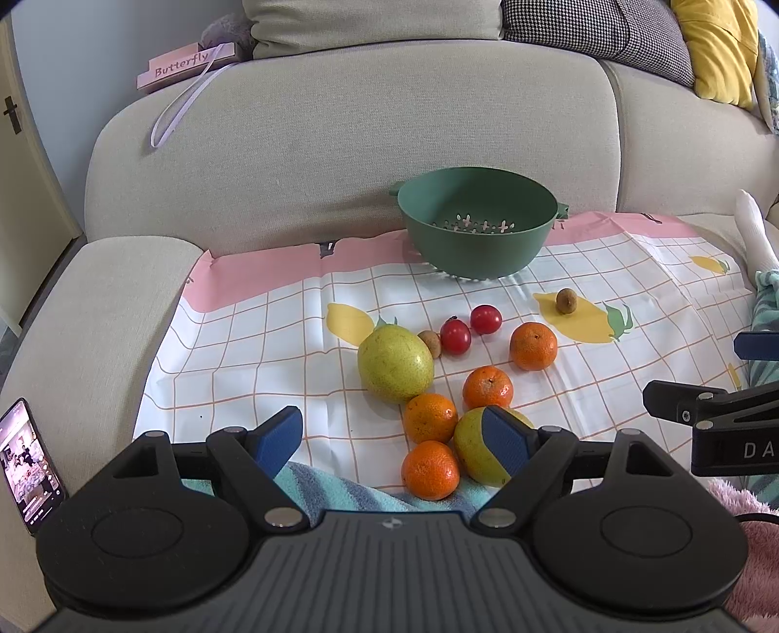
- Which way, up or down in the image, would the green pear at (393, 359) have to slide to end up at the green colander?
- Up.
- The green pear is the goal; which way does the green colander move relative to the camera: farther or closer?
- Closer.
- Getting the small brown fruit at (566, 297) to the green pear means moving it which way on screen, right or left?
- Left.
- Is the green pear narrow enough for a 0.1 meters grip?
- Yes.
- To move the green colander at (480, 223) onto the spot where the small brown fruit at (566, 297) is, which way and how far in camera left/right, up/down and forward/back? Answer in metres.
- Right by 0.064 meters; down by 0.120 meters; back by 0.142 meters.
